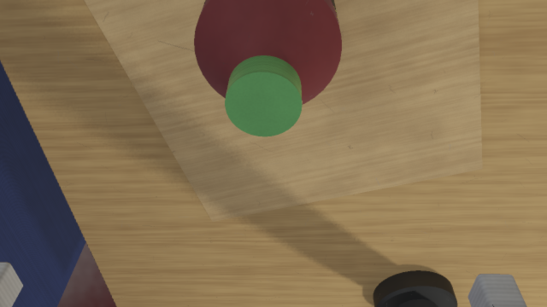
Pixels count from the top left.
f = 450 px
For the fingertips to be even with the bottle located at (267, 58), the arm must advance 9 cm.
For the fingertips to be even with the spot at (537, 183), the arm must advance 24 cm.
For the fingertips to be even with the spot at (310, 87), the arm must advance 11 cm.
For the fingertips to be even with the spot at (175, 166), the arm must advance 24 cm.
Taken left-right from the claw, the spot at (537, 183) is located 24 cm to the right.
